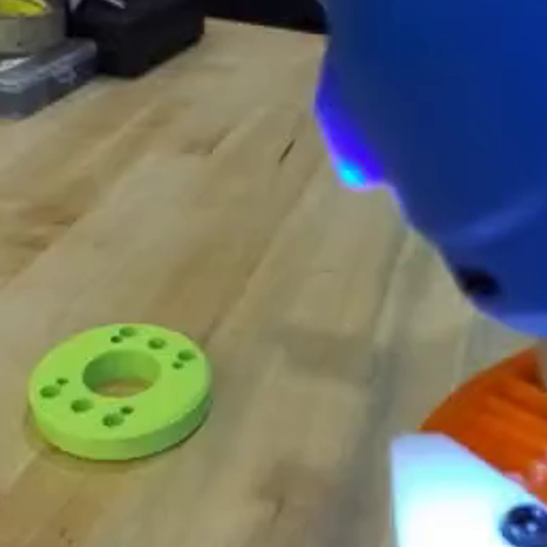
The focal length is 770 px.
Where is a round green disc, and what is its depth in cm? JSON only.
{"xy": [122, 382], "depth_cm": 40.9}
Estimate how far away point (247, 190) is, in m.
0.598
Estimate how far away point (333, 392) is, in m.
0.421
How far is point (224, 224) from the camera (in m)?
0.556
